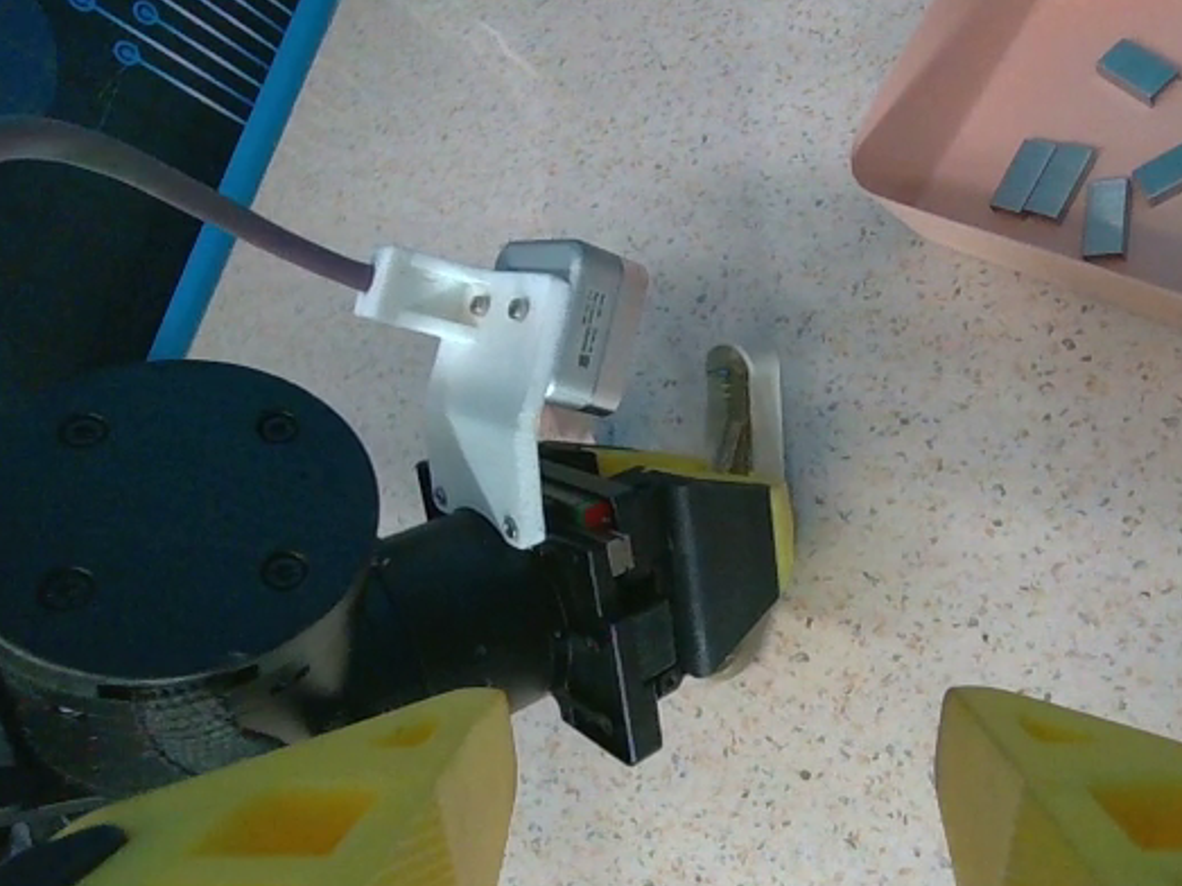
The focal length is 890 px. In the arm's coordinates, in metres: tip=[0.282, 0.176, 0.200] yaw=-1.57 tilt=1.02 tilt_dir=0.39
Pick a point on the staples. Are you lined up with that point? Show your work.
Staples: at (1180, 166)
Going straight down, the gripper lands at: (1102, 788)
Error right in the picture ≈ 0.060 m
Error up in the picture ≈ 0.177 m
Picture right, in the arm's axes = (cos(yaw), sin(yaw)) = (cos(-1.57), sin(-1.57)) = (0.001, -1.000)
Picture up, in the arm's axes = (-sin(yaw), cos(yaw)) = (1.000, 0.001)
Move = error right × picture right + error up × picture up = 0.060 × (0.001, -1.000) + 0.177 × (1.000, 0.001) = (0.177, -0.060) m
New position = tip + move = (0.282, 0.176) + (0.177, -0.060) = (0.459, 0.116) m
Distance to move = √(0.177² + (-0.060)²) = 0.187 m
Lined up (within 0.02 m)? 0.187 ≥ 0.02, so no
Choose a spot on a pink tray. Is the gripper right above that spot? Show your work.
Pink tray: at (1162, 308)
Going straight down, the gripper lands at: (1102, 788)
Error right in the picture ≈ 0.045 m
Error up in the picture ≈ 0.122 m
Picture right, in the arm's axes = (cos(yaw), sin(yaw)) = (cos(-1.57), sin(-1.57)) = (0.001, -1.000)
Picture up, in the arm's axes = (-sin(yaw), cos(yaw)) = (1.000, 0.001)
Move = error right × picture right + error up × picture up = 0.045 × (0.001, -1.000) + 0.122 × (1.000, 0.001) = (0.122, -0.045) m
New position = tip + move = (0.282, 0.176) + (0.122, -0.045) = (0.404, 0.131) m
Distance to move = √(0.122² + (-0.045)²) = 0.130 m
Lined up (within 0.02 m)? 0.130 ≥ 0.02, so no
